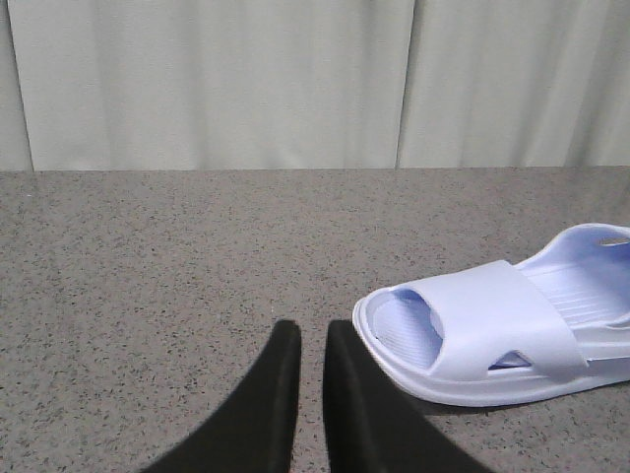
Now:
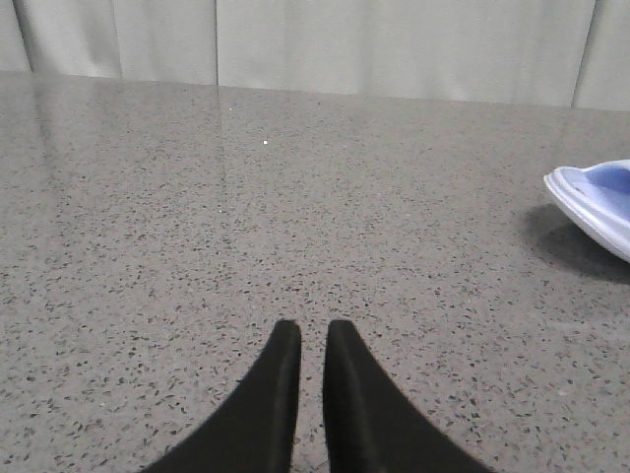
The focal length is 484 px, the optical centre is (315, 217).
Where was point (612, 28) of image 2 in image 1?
[423, 98]
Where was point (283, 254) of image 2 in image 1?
[94, 448]
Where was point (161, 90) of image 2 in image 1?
out of view
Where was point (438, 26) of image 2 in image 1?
[267, 100]
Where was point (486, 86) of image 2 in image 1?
[320, 153]
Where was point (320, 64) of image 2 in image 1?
[150, 142]
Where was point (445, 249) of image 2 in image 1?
hidden
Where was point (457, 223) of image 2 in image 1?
hidden
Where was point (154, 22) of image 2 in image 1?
out of view
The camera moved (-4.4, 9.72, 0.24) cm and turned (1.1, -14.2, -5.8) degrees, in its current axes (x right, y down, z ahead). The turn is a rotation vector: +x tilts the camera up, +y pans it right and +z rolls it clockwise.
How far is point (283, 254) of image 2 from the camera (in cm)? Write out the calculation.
In image 1: (94, 448)
Lens distortion: small
Corrected for the turn = (94, 448) rotated by (-1.1, 14.2, 5.8) degrees = (205, 424)
Parallax in y = 424 − 254 = 170 px
Pixels from centre = 424 − 217 = 207 px
Depth = (focal length × move down − pixels from centre × move ahead) ÷ parallax = (484 × 9.72 − 207 × 0.24) ÷ 170 = (4704.48 − 49.68) ÷ 170 = 4654.8 ÷ 170 = 27.4 cm
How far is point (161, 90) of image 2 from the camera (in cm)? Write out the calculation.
In image 1: out of view, so can't triangulate
Estimated depth ≈ 57.4 cm
